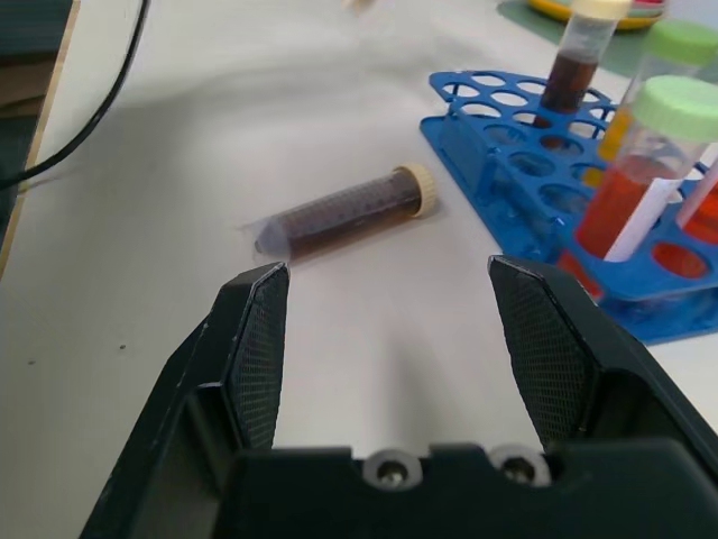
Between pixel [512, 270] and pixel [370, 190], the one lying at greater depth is pixel [370, 190].
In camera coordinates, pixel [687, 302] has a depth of two hundred twenty-nine millimetres.
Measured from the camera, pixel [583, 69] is two hundred ninety-four millimetres away.
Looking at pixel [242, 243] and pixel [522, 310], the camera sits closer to pixel [522, 310].
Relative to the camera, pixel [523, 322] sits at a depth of eighty-six millimetres.
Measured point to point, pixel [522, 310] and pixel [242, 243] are one hundred ninety-three millimetres apart.
